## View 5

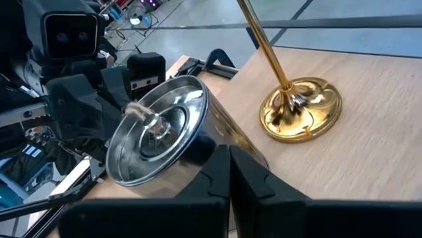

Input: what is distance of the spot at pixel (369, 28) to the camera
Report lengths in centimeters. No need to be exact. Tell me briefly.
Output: The camera is 19 centimetres from the spot at pixel (369, 28).
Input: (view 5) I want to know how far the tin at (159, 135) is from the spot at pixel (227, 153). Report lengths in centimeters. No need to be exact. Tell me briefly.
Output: 4 centimetres
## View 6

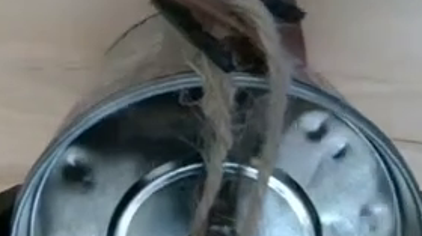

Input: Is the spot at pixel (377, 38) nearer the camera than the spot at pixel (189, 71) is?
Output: nope
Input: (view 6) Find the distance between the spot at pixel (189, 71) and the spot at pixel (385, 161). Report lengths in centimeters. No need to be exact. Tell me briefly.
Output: Best guess: 4 centimetres.
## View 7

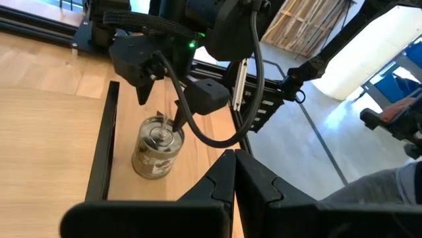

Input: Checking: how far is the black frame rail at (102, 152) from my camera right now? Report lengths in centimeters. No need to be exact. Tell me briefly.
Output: It's 20 centimetres away.
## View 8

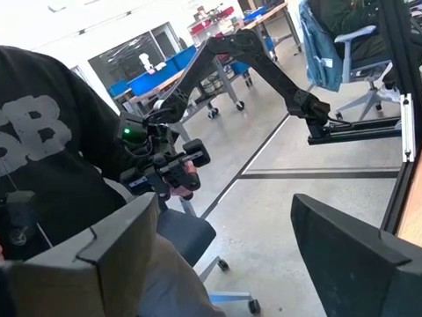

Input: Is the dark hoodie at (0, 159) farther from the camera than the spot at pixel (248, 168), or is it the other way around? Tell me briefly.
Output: That's the spot at pixel (248, 168).
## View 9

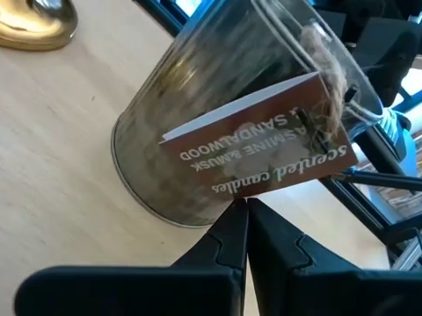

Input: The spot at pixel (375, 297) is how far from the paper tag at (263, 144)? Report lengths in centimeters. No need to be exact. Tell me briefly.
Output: My estimate is 6 centimetres.
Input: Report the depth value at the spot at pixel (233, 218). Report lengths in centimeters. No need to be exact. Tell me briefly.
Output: Its depth is about 9 centimetres.
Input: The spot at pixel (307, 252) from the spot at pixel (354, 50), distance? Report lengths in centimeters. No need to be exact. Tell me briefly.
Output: I get 16 centimetres.
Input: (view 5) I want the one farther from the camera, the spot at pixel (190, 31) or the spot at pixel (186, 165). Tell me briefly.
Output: The spot at pixel (190, 31), I'd say.
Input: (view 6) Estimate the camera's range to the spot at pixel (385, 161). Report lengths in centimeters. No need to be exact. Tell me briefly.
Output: 9 centimetres or so.
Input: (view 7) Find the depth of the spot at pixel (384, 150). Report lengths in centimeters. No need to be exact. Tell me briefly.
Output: It's 275 centimetres away.
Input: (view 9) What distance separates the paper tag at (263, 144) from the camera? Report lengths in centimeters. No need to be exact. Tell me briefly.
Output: About 9 centimetres.
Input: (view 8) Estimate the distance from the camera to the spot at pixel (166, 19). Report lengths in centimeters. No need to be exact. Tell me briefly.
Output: Its depth is about 543 centimetres.
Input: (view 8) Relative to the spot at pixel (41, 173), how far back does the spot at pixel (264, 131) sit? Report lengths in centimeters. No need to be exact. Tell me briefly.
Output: About 282 centimetres.
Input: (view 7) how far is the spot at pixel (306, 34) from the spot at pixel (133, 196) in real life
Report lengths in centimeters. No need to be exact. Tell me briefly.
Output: Straight line: 396 centimetres.
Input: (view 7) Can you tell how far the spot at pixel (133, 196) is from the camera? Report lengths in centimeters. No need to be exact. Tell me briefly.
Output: Looks like 36 centimetres.
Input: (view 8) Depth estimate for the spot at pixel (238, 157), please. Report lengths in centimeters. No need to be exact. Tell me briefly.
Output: Close to 304 centimetres.
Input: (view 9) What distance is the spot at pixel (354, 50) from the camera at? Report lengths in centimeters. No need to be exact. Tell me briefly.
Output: About 17 centimetres from the camera.
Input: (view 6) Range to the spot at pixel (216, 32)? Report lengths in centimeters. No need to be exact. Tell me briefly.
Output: About 9 centimetres.
